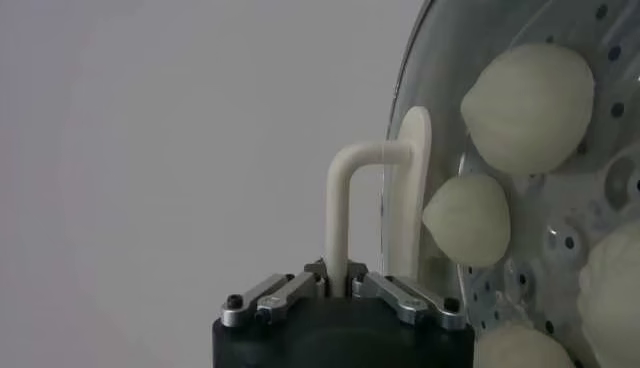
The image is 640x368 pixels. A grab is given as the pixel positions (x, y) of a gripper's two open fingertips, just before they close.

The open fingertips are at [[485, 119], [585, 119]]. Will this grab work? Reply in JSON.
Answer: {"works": true}

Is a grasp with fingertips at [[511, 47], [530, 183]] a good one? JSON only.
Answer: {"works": true}

